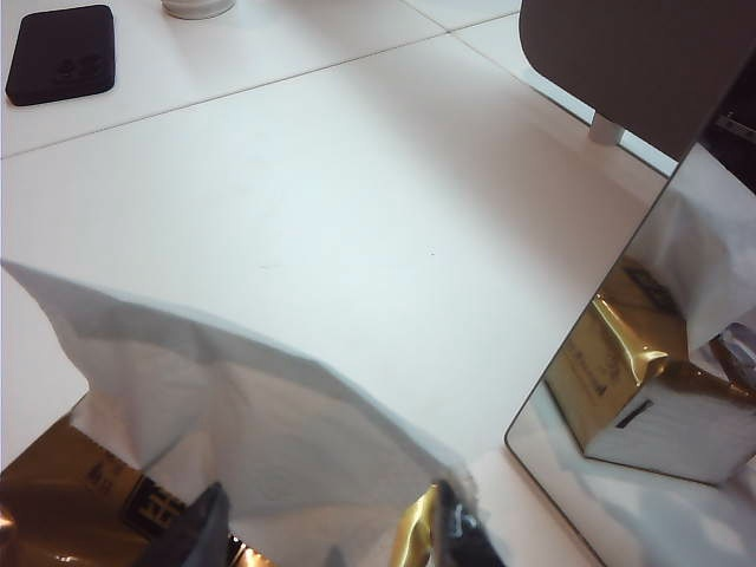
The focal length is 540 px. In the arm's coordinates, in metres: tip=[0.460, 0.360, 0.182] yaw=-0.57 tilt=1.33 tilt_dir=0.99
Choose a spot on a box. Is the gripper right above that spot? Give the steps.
Box: pixel (49, 496)
Spot straight below the gripper: below the picture
Offset right in the picture ≈ -0.093 m
Offset up in the picture ≈ 0.026 m
Picture right, in the arm's axes = (cos(yaw), sin(yaw)) = (cos(-0.57), sin(-0.57)) = (0.842, -0.540)
Picture up, in the arm's axes = (-sin(yaw), cos(yaw)) = (0.540, 0.842)
Move = offset right × picture right + offset up × picture up = -0.093 × (0.842, -0.540) + 0.026 × (0.540, 0.842) = (-0.064, 0.072) m
New position = tip + move = (0.460, 0.360) + (-0.064, 0.072) = (0.396, 0.432) m
Length of the move = √((-0.064)² + 0.072²) = 0.096 m
Lined up (within 0.02 m)? 0.096 ≥ 0.02, so no
